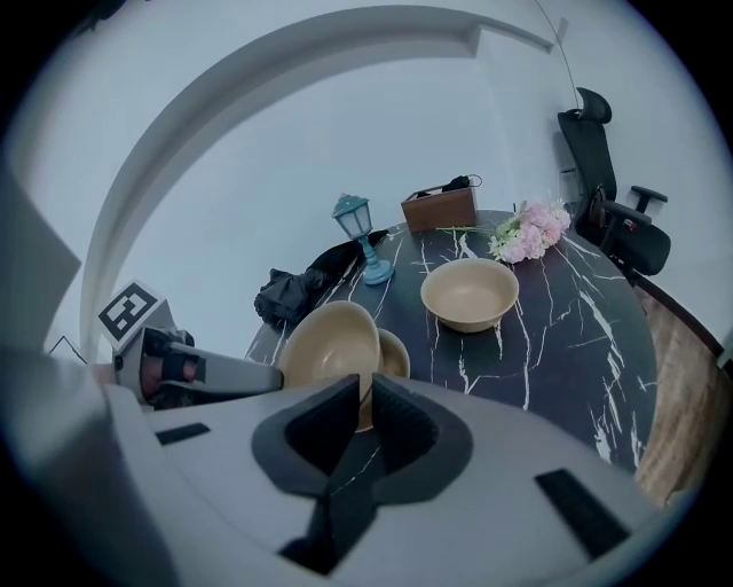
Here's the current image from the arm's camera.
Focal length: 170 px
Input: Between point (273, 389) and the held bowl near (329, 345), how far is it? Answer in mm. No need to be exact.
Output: The distance is about 69 mm.
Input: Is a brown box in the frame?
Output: yes
